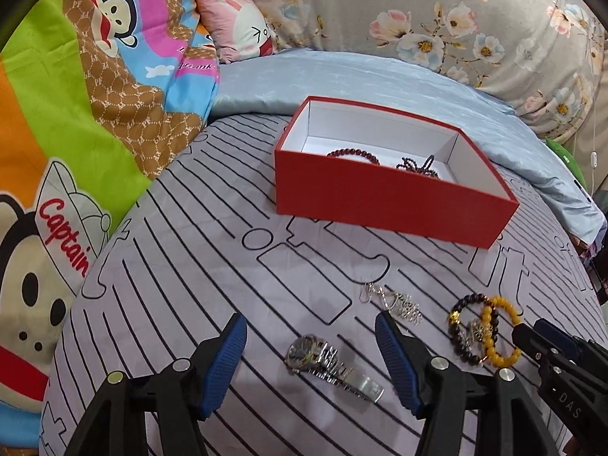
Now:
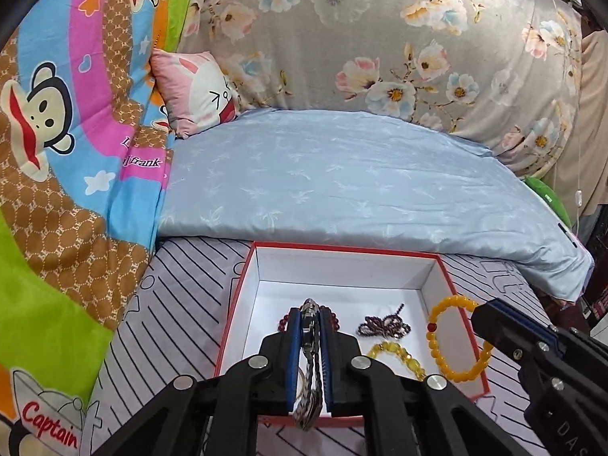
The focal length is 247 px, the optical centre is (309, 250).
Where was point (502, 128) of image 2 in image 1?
[526, 91]
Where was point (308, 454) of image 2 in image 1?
[355, 248]
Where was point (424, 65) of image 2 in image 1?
[453, 23]
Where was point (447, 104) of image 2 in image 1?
[473, 61]
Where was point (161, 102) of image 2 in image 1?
[206, 33]
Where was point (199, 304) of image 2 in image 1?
[253, 146]
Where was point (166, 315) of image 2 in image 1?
[219, 153]
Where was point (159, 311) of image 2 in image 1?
[213, 151]
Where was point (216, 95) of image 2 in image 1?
[257, 31]
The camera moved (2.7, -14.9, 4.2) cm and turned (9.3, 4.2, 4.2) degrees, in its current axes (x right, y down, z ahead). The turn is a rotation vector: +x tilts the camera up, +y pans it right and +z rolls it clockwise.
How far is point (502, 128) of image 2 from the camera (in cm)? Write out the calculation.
Match in image 1: (526, 91)
Lens distortion: too large to triangulate
Depth by eye ~ 78.5 cm
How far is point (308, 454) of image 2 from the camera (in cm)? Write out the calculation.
Match in image 1: (355, 248)
Lens distortion: too large to triangulate
Depth by eye ~ 16.0 cm
